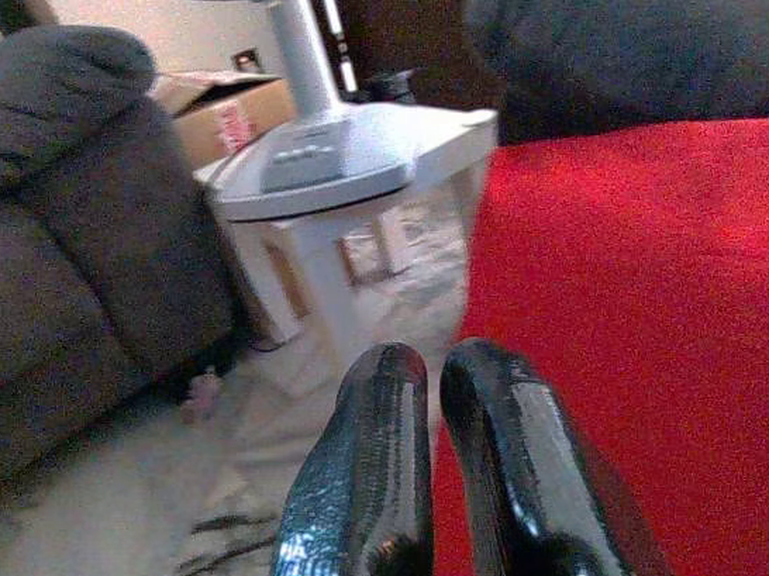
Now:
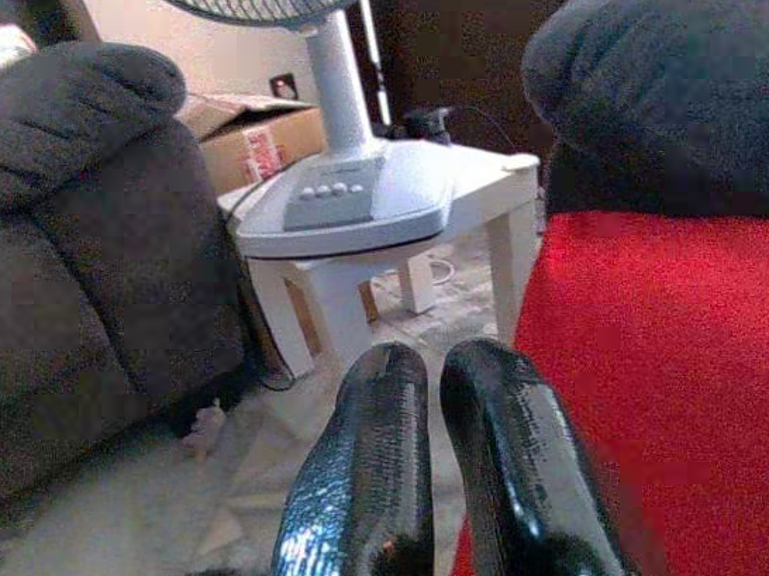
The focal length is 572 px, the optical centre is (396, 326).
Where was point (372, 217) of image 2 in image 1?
[343, 175]
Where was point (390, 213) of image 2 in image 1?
[360, 170]
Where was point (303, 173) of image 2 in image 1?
[275, 139]
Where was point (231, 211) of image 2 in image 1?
[209, 183]
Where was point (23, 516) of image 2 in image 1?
[35, 488]
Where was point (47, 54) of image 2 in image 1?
[15, 40]
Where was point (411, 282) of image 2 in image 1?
[387, 245]
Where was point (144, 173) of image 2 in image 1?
[122, 151]
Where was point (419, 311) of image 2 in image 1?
[396, 272]
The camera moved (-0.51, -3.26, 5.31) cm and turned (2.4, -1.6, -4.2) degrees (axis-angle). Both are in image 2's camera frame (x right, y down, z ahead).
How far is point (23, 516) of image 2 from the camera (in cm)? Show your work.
Same point in image 1: (35, 488)
Lens distortion: small
Corrected for the turn = (35, 488) rotated by (-2.4, 1.6, 4.2) degrees = (41, 485)
Disparity in y = 485 - 516 = -31 px
Pixels from centre = 485 - 326 = 159 px
Depth = (focal length * move down - pixels from centre * move ahead) / disparity = (572 * (-3.26) - 159 * 5.31) / (-31) = (-1864.72 - 844.29) / (-31) = -2709.01 / (-31) = 87.4 cm
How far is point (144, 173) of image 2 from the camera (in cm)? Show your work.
Same point in image 1: (122, 151)
Lens distortion: small
Corrected for the turn = (122, 151) rotated by (-2.4, 1.6, 4.2) degrees = (157, 160)
Disparity in x = 157 - 144 = 13 px
Pixels from centre = 157 - 396 = -239 px
Depth = (focal length * move right - pixels from centre * move ahead) / disparity = (572 * (-0.51) - (-239) * 5.31) / 13 = (-291.72 - (-1269.09)) / 13 = 977.37 / 13 = 75.2 cm
